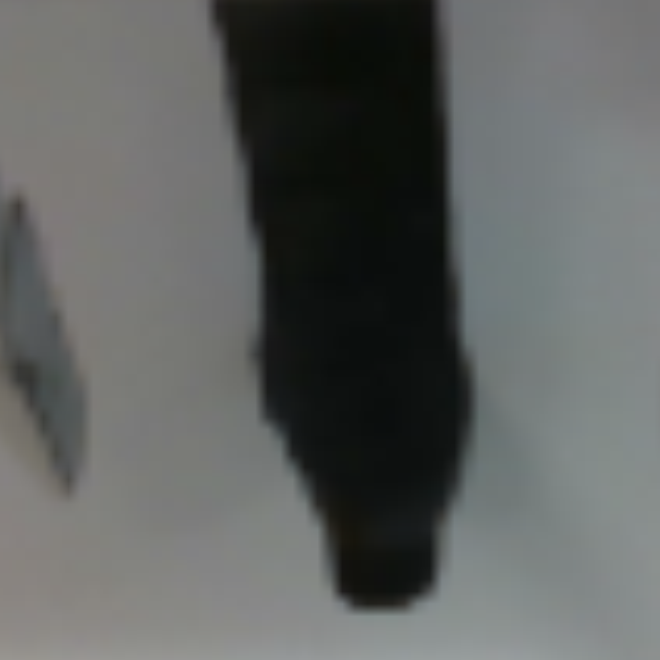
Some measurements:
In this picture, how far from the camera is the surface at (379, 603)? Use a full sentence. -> The camera is separated from the surface at (379, 603) by 21.8 centimeters.
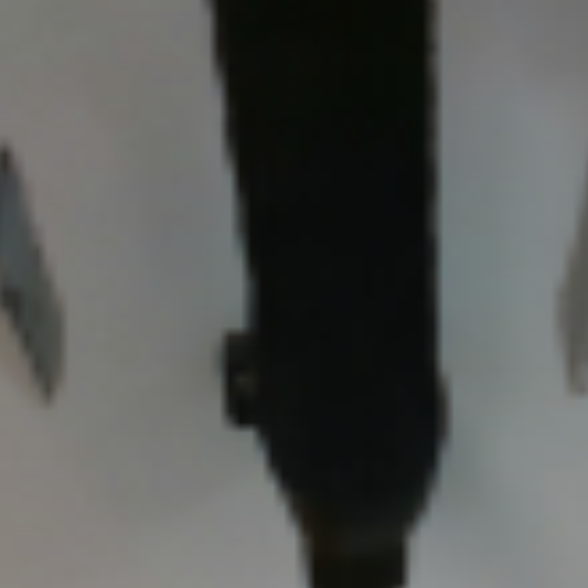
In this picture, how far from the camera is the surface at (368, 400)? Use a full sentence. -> The camera is separated from the surface at (368, 400) by 16.6 centimeters.
